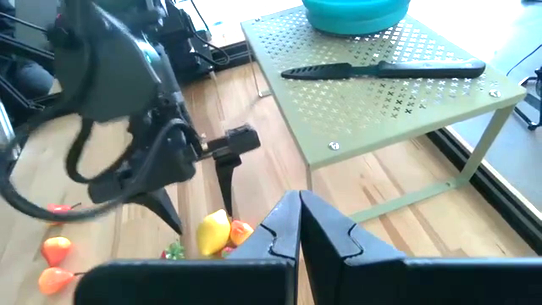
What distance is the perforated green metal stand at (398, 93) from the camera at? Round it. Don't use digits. twenty-nine centimetres
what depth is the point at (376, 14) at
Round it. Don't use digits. thirty-three centimetres
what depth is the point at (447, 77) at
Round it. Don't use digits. twenty-nine centimetres
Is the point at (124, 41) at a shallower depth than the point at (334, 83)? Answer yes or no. yes
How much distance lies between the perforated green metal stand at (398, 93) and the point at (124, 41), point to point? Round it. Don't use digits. twenty-six centimetres
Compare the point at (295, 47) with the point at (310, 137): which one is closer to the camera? the point at (310, 137)
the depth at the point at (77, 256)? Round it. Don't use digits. thirty-eight centimetres
